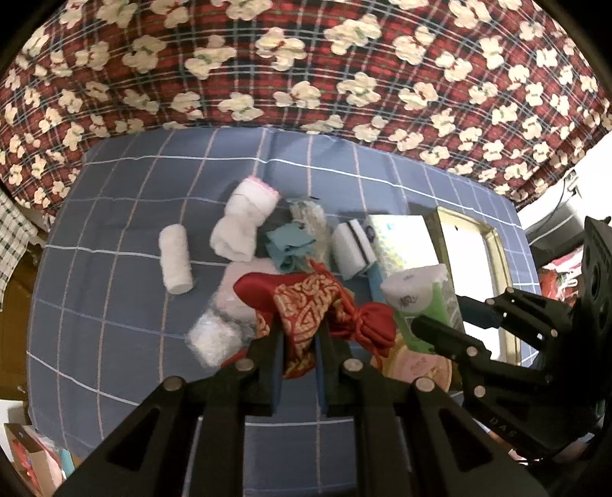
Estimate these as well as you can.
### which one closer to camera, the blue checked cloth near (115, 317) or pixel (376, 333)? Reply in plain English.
Pixel (376, 333) is closer.

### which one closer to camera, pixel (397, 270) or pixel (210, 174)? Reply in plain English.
Pixel (397, 270) is closer.

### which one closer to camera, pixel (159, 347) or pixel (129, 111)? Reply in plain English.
Pixel (159, 347) is closer.

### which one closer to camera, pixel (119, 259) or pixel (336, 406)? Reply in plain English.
Pixel (336, 406) is closer.

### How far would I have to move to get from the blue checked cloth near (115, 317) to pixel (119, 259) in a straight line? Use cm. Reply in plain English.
Close to 7.8 centimetres.

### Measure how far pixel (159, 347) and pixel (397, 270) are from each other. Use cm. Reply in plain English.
About 29.0 centimetres.

